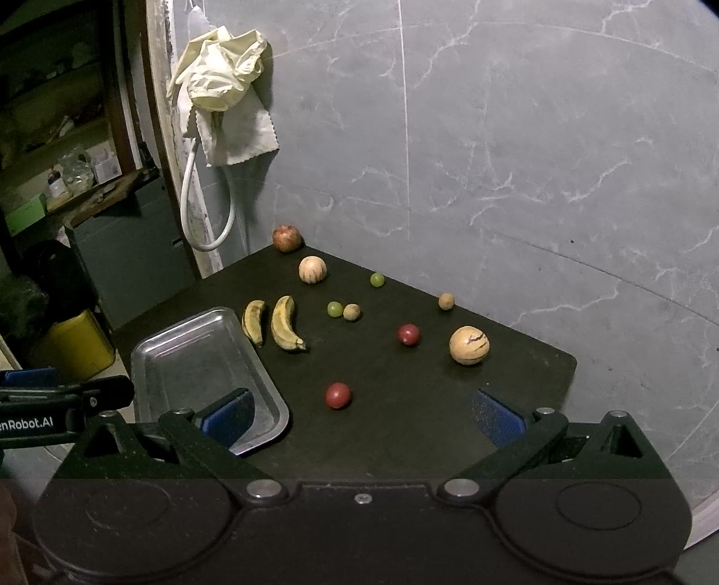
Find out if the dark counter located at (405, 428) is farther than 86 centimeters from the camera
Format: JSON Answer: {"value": false}
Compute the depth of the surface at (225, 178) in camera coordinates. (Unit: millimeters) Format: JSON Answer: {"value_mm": 878}
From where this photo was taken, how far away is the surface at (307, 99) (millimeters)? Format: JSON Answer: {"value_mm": 556}
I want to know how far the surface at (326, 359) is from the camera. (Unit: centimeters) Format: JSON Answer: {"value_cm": 46.9}
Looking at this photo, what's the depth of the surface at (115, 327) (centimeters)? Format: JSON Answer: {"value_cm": 107.1}
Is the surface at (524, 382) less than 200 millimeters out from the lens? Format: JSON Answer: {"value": false}
